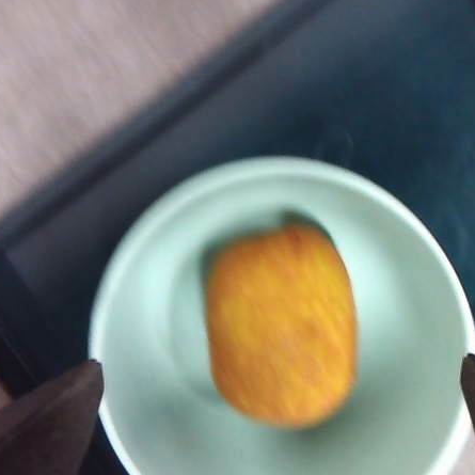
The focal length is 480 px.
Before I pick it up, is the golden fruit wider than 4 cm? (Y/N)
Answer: Y
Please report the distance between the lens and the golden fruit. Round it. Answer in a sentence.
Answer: The z-distance from the camera to the golden fruit is 17 cm.
